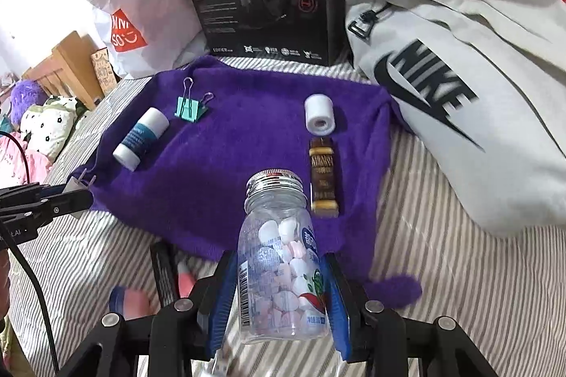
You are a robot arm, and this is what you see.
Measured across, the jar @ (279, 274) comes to 3.6 centimetres.
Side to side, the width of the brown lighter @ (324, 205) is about 2.1 centimetres.
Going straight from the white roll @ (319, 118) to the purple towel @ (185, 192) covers 15.2 centimetres.
